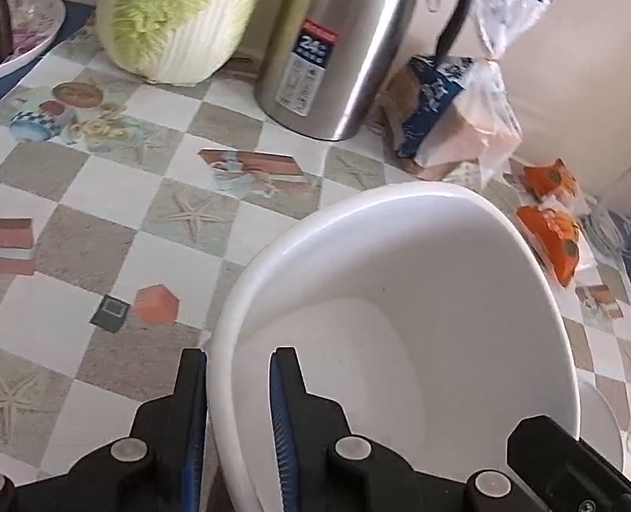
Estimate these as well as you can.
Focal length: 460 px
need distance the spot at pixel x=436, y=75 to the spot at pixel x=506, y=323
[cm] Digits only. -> 36.8
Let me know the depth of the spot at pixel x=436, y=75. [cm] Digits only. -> 43.9
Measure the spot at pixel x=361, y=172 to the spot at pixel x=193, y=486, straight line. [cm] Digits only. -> 41.2
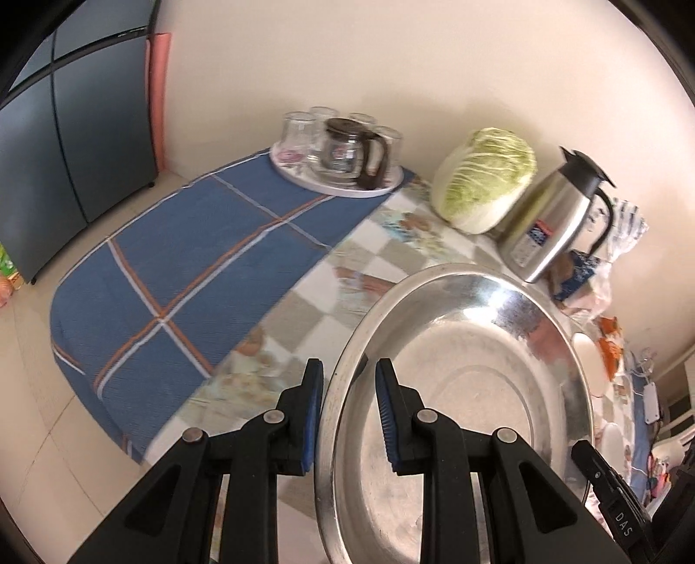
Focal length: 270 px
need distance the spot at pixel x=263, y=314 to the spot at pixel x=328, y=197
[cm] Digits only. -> 24.8
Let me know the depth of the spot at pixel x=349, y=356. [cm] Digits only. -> 11.0
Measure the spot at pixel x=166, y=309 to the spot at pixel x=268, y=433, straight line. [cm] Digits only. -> 25.6
